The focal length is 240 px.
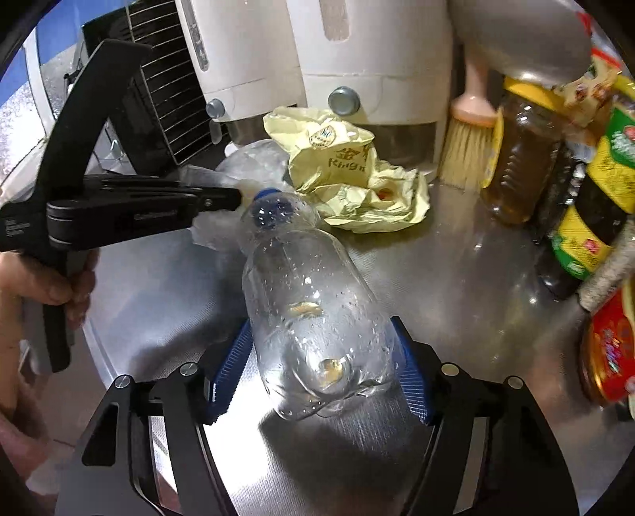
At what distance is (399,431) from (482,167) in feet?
0.767

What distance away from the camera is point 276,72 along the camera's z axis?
21.1 cm

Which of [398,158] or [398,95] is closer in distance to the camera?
[398,95]

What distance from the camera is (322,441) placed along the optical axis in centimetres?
10.5

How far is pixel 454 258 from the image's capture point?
16.7 cm

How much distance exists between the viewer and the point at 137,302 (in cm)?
18.2

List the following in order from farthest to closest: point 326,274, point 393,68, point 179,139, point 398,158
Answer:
point 179,139
point 398,158
point 393,68
point 326,274

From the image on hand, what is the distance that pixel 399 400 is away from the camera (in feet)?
0.372

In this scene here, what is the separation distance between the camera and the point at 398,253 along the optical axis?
0.178m

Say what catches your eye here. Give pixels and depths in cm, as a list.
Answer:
- pink-handled brush (470, 134): 17.5 cm

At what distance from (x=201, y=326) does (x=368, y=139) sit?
0.176 m

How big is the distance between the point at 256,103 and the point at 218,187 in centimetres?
15.7

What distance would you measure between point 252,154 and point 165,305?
0.474ft

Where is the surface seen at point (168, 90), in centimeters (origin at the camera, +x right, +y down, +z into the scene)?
(-23.9, -27.8, 26.8)

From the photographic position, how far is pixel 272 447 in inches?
4.12

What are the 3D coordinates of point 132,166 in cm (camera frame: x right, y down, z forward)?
(-30.4, -15.8, 29.7)

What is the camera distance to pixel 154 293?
186 mm

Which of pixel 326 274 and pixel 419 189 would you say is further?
pixel 419 189
